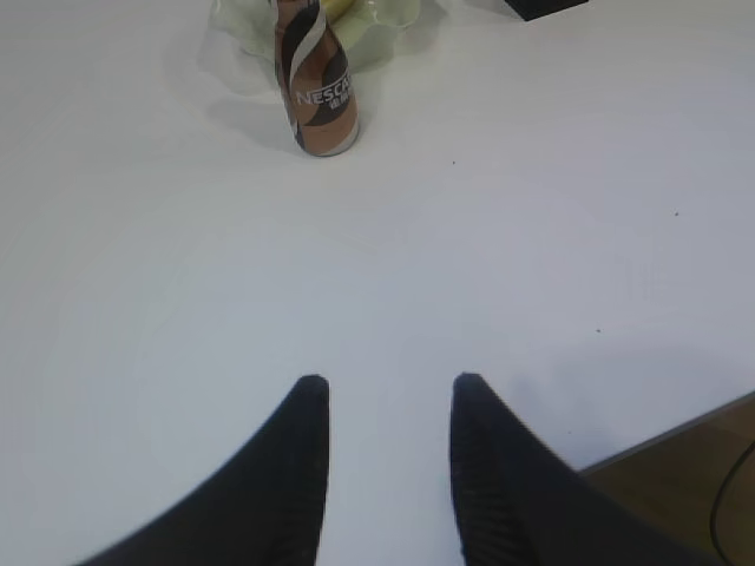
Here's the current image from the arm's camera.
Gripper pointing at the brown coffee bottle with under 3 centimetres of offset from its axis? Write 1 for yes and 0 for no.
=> 0
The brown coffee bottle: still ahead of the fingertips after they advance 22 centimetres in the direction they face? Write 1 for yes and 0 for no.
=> 1
